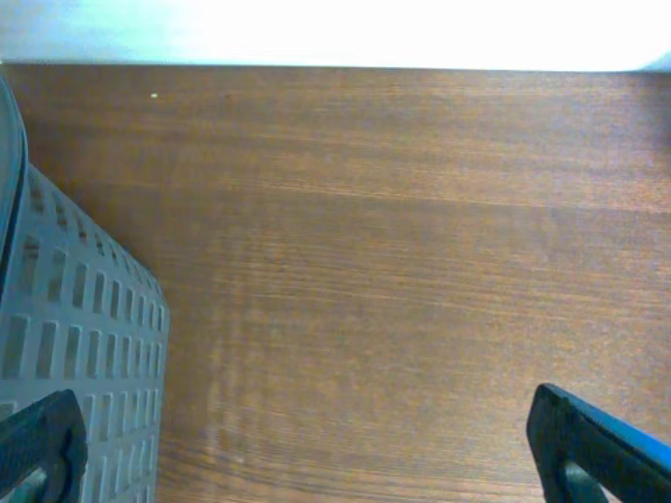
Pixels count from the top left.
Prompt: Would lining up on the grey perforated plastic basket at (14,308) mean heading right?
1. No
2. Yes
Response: 1

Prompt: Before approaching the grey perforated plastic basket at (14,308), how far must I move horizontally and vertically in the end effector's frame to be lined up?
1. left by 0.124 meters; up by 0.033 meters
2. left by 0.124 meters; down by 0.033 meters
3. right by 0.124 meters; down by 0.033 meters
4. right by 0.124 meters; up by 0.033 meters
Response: 2

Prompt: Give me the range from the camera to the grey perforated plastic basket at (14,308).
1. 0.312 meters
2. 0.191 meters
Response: 2

